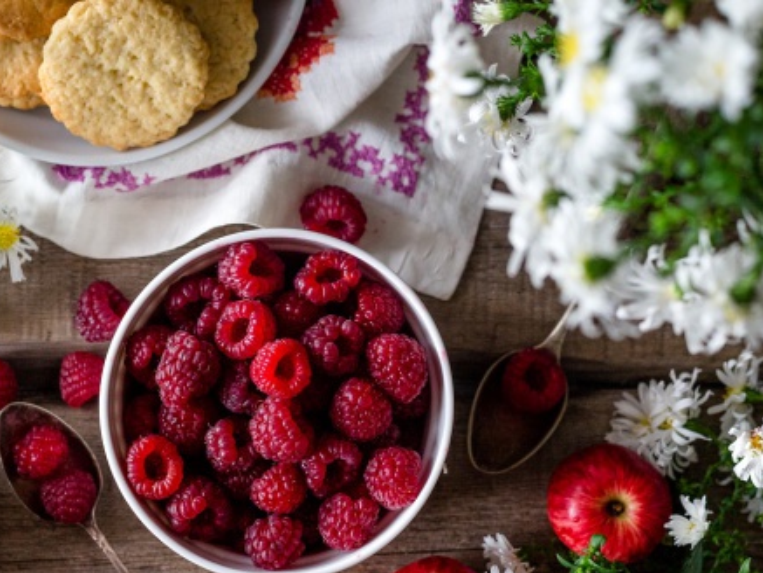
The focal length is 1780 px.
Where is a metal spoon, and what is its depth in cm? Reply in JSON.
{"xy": [508, 423], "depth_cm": 69.1}
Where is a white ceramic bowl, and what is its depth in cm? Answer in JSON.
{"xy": [226, 554], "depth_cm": 64.8}
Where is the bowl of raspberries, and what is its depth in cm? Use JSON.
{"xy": [278, 404], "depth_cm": 62.0}
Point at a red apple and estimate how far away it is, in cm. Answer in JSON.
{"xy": [610, 502], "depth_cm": 66.2}
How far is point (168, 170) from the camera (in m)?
0.68
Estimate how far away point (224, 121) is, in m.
0.67
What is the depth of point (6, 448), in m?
0.69
